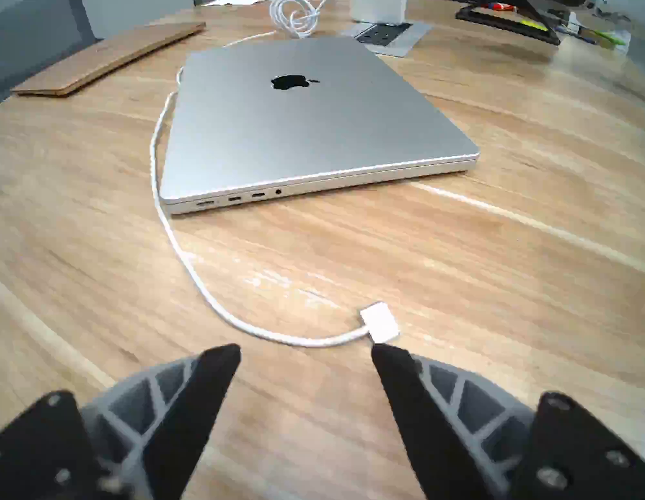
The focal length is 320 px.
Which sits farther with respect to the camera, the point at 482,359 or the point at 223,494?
the point at 482,359

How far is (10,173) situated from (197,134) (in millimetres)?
203

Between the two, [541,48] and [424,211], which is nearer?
[424,211]

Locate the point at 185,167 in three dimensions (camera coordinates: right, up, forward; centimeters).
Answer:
(-9.2, 5.6, 20.5)

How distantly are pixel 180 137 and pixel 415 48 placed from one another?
380mm

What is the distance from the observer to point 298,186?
7.92 inches

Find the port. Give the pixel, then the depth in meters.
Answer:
(204, 203), 0.192 meters

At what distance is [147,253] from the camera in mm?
178

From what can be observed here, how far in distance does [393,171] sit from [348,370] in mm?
134

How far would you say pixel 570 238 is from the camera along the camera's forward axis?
0.19m

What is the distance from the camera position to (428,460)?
7.2 cm

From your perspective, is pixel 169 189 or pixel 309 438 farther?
pixel 169 189

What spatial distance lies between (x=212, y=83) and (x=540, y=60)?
0.50m

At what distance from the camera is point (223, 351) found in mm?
104

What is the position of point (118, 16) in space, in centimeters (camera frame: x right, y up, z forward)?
(-111.3, 130.5, 145.9)

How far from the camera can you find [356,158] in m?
0.21

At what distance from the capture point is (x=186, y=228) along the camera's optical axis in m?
0.19

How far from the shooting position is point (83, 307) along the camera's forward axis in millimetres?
152
